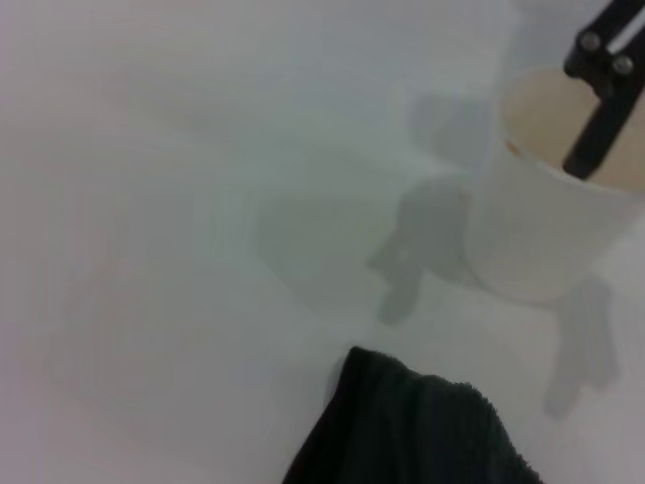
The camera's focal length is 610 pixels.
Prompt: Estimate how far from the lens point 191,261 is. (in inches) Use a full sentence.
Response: Along the camera's viewing axis, point 191,261 is 10.4 in out.

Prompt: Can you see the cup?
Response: yes

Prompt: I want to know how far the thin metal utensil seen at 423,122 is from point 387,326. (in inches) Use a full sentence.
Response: The camera can't see the thin metal utensil from here.

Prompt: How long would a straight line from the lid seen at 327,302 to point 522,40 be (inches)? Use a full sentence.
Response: I can't spot any lid.

